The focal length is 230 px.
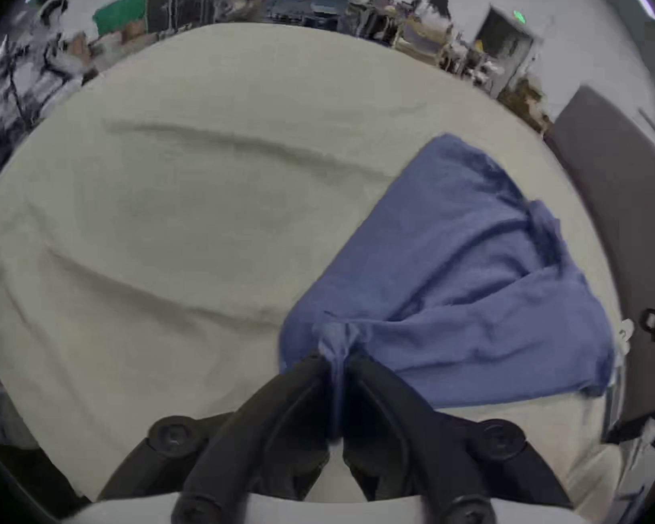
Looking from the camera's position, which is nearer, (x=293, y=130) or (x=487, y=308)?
(x=487, y=308)

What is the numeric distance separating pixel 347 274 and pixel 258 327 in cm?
7.5

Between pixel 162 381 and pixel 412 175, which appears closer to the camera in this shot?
pixel 162 381

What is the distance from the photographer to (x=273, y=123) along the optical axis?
0.24 m

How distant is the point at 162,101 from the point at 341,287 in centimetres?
38.6

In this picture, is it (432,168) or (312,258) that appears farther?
(432,168)

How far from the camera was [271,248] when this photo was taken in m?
0.17

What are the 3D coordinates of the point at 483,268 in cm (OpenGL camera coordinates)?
(16.4, -0.9, -20.3)

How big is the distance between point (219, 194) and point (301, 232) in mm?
83

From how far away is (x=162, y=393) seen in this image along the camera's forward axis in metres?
0.11

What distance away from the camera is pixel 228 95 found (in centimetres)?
26.1

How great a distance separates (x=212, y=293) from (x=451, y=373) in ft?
0.61

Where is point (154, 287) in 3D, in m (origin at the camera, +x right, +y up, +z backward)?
(-0.127, -0.021, -0.136)

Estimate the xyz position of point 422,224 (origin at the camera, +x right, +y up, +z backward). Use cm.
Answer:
(9.5, 3.7, -21.1)

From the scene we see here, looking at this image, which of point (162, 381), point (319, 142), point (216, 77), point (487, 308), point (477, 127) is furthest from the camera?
point (477, 127)

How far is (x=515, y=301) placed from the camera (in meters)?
0.19

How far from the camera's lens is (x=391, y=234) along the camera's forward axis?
7.76 inches

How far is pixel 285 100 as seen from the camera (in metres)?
0.27

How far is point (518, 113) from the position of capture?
305.7 cm

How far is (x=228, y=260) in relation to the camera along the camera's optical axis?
0.16 metres

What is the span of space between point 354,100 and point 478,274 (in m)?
0.32

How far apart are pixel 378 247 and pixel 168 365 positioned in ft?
0.60

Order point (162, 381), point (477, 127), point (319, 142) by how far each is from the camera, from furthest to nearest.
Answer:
1. point (477, 127)
2. point (319, 142)
3. point (162, 381)
